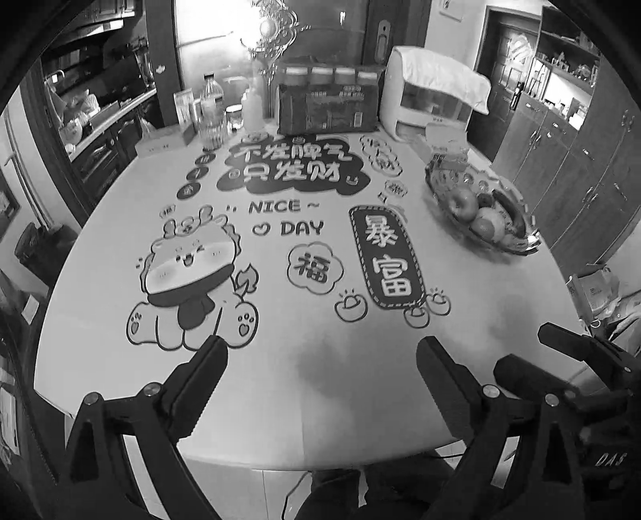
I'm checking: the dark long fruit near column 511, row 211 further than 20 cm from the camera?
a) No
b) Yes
b) Yes
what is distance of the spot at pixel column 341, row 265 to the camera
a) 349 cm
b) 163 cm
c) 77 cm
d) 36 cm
d) 36 cm
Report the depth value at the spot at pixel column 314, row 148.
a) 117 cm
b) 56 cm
b) 56 cm
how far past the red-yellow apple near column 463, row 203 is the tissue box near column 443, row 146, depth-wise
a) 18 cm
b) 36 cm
a) 18 cm
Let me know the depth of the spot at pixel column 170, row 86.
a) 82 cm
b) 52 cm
b) 52 cm
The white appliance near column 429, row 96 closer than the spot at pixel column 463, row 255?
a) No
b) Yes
a) No
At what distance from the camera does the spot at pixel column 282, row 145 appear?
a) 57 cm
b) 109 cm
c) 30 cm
a) 57 cm
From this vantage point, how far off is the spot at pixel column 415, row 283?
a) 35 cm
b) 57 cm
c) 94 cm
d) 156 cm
a) 35 cm
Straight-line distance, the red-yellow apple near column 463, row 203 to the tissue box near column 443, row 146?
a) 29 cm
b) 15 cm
a) 29 cm
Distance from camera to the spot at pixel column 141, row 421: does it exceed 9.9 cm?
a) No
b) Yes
a) No
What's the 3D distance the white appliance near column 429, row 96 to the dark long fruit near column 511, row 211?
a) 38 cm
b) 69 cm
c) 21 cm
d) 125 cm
a) 38 cm
